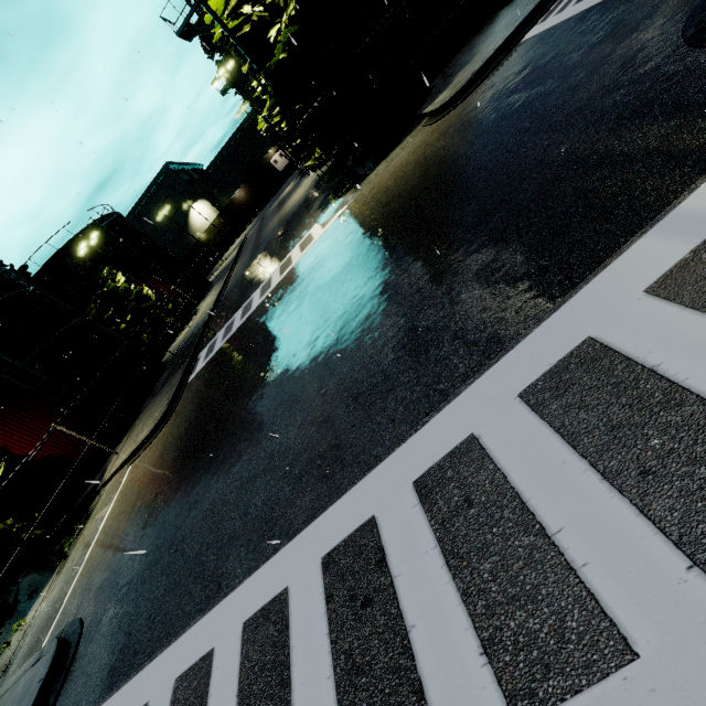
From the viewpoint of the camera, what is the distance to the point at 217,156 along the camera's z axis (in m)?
59.8

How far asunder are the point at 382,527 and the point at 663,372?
111 inches

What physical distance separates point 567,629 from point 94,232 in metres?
36.3

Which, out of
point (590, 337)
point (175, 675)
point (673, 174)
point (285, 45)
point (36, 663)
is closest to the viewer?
point (590, 337)

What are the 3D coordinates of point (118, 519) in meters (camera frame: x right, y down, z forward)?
(-7.41, 5.25, 11.16)

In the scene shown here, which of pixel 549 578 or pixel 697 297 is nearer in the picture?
pixel 549 578

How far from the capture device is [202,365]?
1641cm

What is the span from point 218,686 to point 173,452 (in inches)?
325

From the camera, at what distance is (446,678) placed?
8.18 ft

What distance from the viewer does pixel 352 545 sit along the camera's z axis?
150 inches

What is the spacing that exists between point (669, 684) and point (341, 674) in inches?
93.9

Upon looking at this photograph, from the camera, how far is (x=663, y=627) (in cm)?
193

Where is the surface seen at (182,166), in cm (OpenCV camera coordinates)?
(-3256, -3572, 6744)

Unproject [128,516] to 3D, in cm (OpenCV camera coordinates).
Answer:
(-669, 488, 1052)

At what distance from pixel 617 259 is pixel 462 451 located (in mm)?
2465

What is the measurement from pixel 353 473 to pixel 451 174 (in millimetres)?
7052

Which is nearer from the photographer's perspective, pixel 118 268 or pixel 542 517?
pixel 542 517

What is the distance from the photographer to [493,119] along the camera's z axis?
8250mm

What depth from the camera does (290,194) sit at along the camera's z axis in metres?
39.3

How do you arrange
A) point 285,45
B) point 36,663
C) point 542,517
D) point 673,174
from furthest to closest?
point 285,45 → point 36,663 → point 673,174 → point 542,517

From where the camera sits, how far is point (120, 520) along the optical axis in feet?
35.8

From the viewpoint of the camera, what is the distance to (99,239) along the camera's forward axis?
34.9 m

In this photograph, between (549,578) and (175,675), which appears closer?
(549,578)
